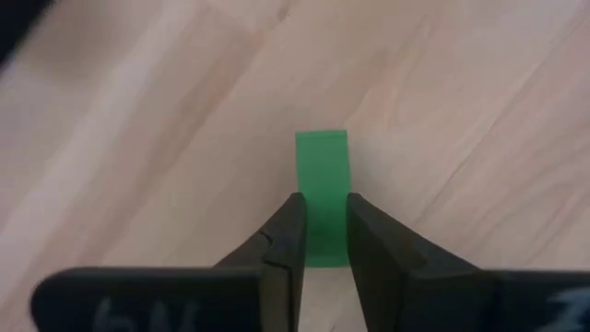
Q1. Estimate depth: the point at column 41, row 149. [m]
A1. 0.134 m

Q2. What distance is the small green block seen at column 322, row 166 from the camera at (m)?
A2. 0.110 m

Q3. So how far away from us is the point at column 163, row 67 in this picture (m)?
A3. 0.130 m

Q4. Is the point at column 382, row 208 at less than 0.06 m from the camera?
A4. No

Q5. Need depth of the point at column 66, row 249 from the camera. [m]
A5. 0.131 m

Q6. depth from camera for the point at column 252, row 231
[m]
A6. 0.124 m

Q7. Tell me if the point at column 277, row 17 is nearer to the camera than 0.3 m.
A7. Yes

